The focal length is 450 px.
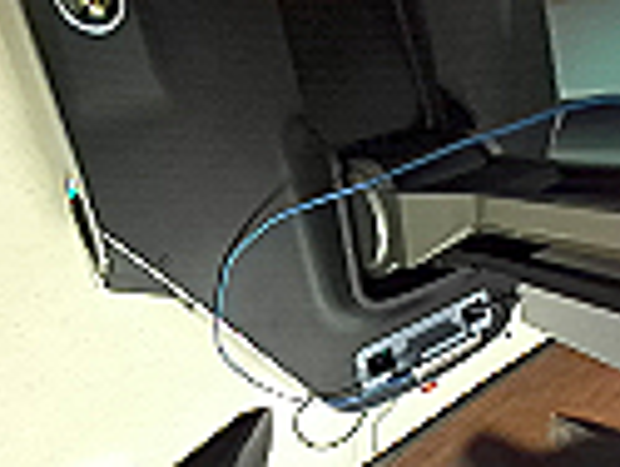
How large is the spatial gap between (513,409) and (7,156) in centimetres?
133.8

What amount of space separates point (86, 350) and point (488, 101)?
0.706 m

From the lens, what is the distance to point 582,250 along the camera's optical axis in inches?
11.82

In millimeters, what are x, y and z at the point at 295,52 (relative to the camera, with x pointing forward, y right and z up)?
(506, -16, 203)

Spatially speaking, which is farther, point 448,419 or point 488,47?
point 448,419

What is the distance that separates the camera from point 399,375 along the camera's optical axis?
1.743 ft

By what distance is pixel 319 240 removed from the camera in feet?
1.592

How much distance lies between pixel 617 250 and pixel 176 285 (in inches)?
14.31

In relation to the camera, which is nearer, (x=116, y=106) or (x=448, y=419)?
(x=116, y=106)

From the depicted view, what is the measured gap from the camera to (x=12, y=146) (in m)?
0.639

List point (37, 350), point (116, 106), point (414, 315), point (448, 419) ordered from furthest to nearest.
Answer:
point (448, 419) > point (37, 350) > point (414, 315) > point (116, 106)

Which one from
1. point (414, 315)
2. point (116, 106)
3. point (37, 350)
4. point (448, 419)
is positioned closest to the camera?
point (116, 106)

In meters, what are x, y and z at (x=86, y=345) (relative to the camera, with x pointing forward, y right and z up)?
(0.730, -0.349, -0.176)

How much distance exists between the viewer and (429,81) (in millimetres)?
560

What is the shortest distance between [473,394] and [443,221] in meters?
0.965

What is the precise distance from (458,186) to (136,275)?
0.311m

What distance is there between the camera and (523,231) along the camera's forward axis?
321mm

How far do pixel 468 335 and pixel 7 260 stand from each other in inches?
25.43

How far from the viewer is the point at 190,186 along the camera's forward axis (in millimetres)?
441

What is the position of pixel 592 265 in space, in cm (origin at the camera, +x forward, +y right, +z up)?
(31.3, 20.4, -2.3)

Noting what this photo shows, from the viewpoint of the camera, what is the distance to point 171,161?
0.435 meters

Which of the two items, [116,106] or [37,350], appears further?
[37,350]

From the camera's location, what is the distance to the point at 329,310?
50.6 centimetres
